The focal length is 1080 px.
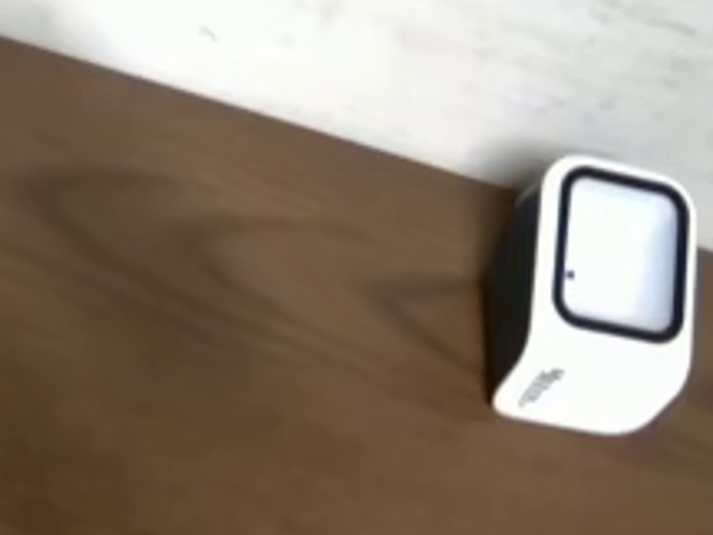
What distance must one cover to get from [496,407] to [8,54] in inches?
13.26

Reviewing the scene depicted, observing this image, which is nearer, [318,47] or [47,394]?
[47,394]

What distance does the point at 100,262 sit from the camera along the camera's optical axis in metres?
0.549

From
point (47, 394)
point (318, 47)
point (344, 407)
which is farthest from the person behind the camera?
point (318, 47)

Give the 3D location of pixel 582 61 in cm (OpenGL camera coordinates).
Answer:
(11.5, 10.8, -60.4)

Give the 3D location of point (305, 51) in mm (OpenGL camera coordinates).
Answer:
(-30, 120, -608)

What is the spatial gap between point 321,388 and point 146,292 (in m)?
0.103

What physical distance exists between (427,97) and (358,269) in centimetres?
10.6

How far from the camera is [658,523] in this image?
0.590 meters

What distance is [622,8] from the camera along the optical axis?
1.887ft

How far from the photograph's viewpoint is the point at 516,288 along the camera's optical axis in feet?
1.915

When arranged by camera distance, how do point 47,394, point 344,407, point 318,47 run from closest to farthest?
point 47,394, point 344,407, point 318,47

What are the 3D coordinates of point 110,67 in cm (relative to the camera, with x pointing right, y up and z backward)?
(-14.4, 11.7, -62.2)

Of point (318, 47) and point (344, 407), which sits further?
point (318, 47)

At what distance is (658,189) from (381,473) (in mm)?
205

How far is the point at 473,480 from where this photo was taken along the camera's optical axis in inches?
22.15

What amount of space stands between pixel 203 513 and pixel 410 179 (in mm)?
254

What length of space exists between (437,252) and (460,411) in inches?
3.92

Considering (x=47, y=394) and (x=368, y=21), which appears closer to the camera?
(x=47, y=394)

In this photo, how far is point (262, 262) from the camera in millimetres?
588

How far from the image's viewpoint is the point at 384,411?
565mm

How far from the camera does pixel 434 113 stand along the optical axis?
2.107ft

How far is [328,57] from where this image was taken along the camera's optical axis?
0.612 metres
